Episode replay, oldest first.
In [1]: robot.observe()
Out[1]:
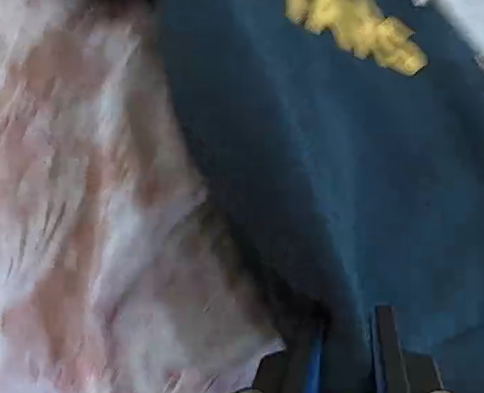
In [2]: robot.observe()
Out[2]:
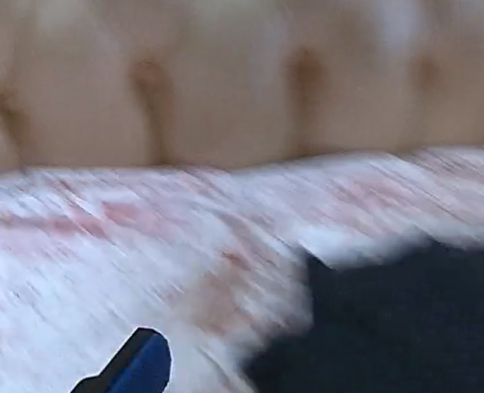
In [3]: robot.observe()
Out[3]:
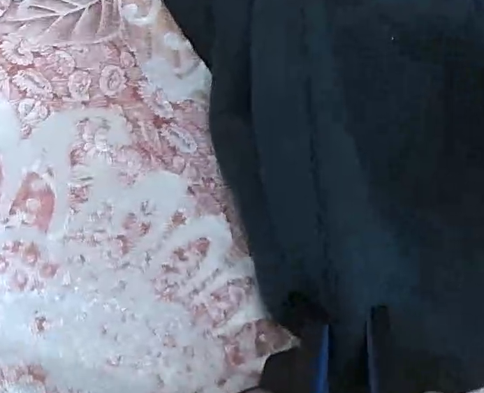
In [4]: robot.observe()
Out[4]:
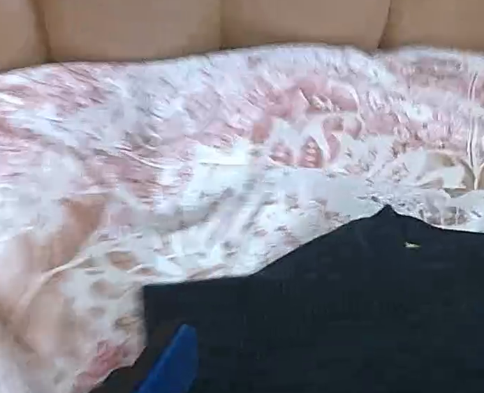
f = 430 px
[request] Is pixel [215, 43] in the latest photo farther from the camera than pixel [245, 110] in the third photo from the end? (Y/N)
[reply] N
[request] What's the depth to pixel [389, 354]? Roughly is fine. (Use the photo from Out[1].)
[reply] 88 millimetres
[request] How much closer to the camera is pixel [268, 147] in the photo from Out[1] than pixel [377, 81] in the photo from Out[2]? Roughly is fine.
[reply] 269 millimetres
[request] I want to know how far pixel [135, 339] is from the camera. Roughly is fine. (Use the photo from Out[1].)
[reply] 174 millimetres
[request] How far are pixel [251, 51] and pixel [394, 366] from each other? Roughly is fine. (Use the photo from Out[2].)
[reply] 288 millimetres
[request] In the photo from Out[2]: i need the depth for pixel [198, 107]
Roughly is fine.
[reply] 402 millimetres
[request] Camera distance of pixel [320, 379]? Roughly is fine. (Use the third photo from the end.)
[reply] 214 millimetres
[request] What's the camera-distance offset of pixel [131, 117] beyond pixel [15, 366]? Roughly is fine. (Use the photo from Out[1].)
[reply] 62 millimetres
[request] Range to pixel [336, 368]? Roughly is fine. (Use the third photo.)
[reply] 100 millimetres
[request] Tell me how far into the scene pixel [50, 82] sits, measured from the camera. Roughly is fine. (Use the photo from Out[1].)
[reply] 189 millimetres
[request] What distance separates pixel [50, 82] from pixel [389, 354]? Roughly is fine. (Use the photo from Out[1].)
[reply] 186 millimetres
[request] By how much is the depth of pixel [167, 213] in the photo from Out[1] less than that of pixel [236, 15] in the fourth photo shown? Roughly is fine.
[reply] 100 millimetres
